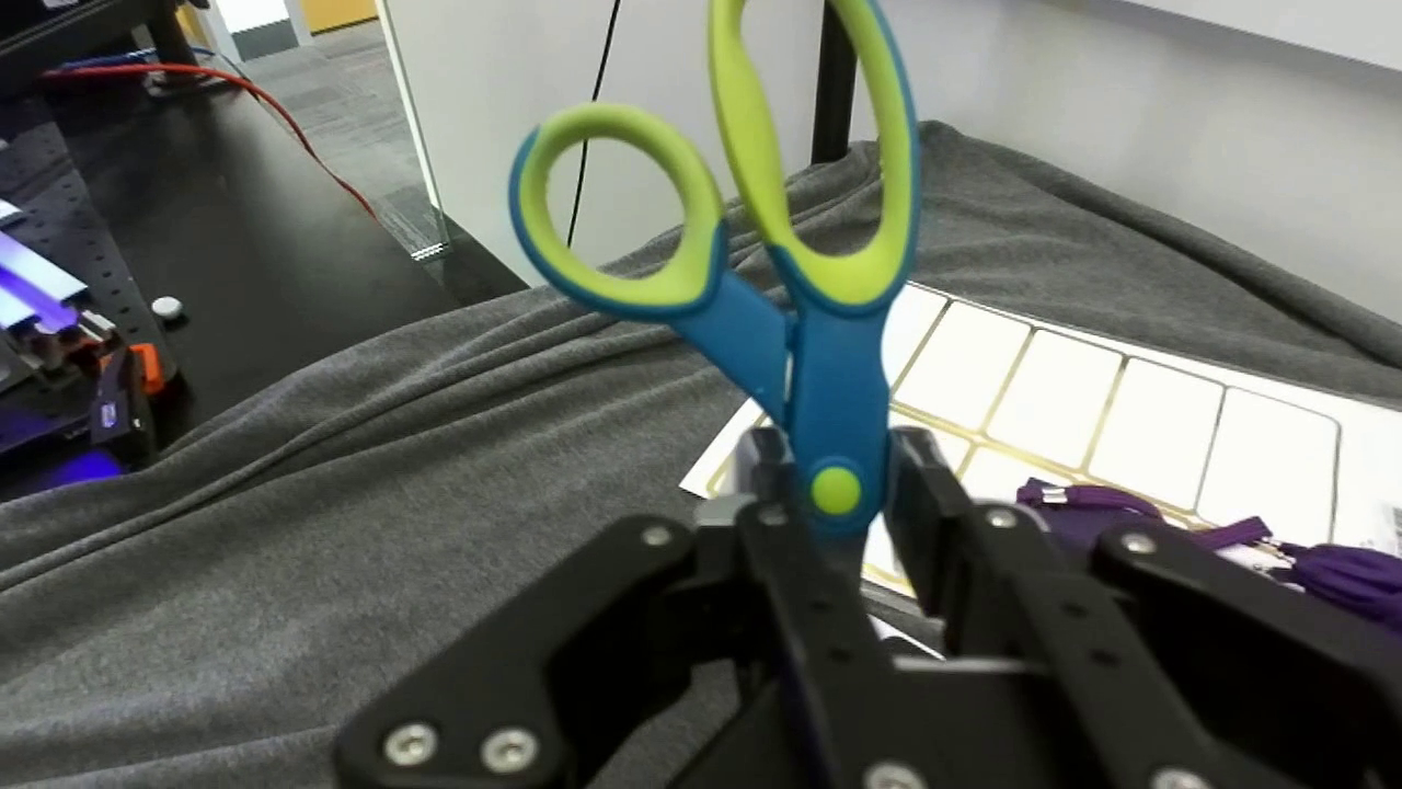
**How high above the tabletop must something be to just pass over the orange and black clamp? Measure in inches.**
1.7

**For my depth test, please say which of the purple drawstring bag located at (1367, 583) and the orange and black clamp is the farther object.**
orange and black clamp

